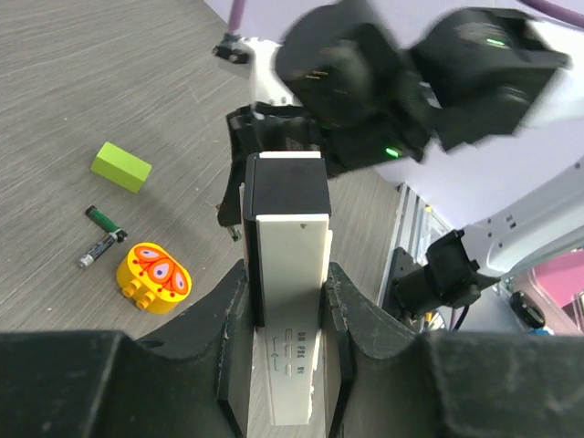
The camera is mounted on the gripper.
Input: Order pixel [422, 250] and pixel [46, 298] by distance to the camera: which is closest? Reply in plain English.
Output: From the camera's viewpoint, the closer of pixel [422, 250] and pixel [46, 298] is pixel [46, 298].
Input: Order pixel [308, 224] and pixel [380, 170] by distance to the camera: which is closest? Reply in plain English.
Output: From the camera's viewpoint, the closer of pixel [308, 224] and pixel [380, 170] is pixel [308, 224].
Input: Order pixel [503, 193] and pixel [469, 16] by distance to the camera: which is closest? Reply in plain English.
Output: From the camera's viewpoint, the closer of pixel [503, 193] and pixel [469, 16] is pixel [469, 16].
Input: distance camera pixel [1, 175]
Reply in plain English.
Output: The distance between the lens and pixel [1, 175] is 338 millimetres.
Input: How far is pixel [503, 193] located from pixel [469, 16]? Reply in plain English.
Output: The real-world distance between pixel [503, 193] and pixel [469, 16] is approximately 600 millimetres.
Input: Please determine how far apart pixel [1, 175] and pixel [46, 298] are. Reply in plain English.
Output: The estimated distance from pixel [46, 298] to pixel [1, 175] is 119 millimetres.
